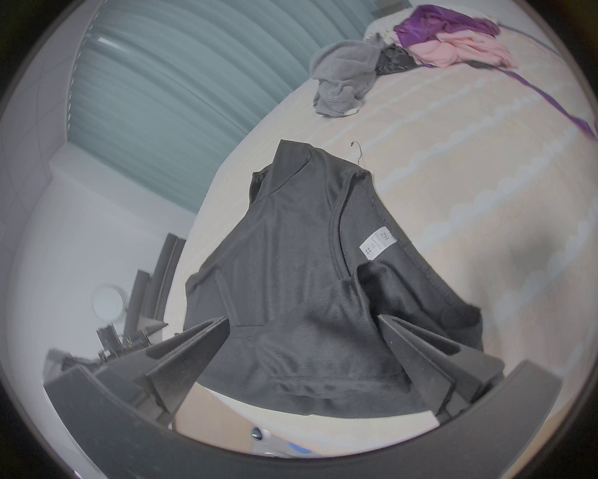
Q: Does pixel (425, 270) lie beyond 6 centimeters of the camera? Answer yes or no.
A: Yes.
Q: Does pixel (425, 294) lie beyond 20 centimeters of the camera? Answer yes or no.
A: No.
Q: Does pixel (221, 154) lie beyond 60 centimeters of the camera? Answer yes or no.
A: Yes.
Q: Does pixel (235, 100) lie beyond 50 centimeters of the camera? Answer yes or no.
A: Yes.
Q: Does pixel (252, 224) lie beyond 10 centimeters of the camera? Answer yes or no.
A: Yes.
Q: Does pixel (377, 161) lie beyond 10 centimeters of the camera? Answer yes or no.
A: Yes.
